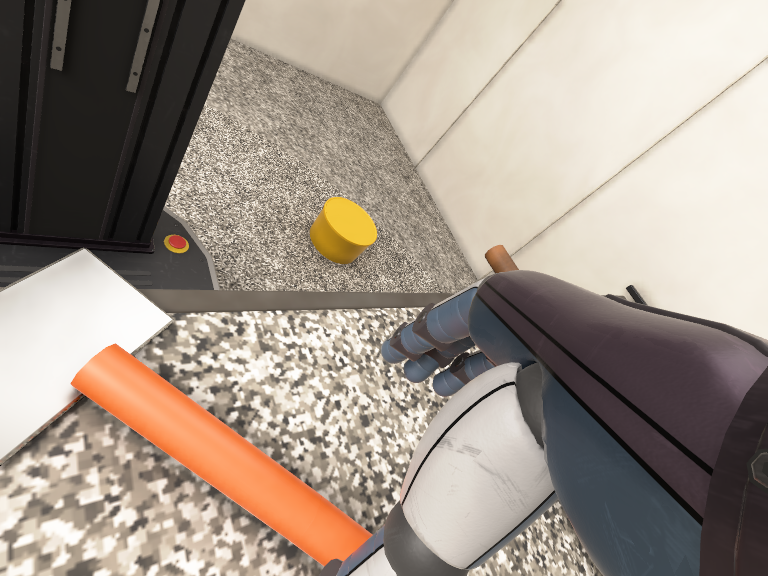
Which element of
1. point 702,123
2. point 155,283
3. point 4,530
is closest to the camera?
point 4,530

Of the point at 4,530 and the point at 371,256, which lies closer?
the point at 4,530

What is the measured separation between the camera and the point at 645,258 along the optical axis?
5.128 feet

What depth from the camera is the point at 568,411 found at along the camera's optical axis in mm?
61

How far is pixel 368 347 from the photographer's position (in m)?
0.258

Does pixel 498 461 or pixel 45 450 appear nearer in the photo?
pixel 498 461

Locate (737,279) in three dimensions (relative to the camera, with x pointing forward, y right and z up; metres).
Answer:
(1.369, 1.170, 0.028)

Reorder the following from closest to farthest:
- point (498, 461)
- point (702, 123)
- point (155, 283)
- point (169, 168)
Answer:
point (498, 461) → point (169, 168) → point (155, 283) → point (702, 123)

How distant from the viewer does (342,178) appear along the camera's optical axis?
73.66 inches

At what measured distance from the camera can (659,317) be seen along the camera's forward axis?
0.069 metres

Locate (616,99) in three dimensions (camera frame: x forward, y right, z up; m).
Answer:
(1.645, 0.925, 0.750)

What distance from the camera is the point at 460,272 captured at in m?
2.036

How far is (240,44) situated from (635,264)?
79.85 inches

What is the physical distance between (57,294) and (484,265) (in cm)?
201.4

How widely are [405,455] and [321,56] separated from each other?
243.4 centimetres

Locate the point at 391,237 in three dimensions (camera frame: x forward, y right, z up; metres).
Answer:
(1.838, 0.033, 0.224)

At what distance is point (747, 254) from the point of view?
1352mm

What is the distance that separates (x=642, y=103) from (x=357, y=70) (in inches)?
59.03

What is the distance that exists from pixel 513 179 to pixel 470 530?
2.062 m

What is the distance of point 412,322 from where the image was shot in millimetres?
161

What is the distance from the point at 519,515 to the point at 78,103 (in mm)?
684

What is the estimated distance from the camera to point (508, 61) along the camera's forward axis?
1.995 metres

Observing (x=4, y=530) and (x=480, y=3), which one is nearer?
(x=4, y=530)
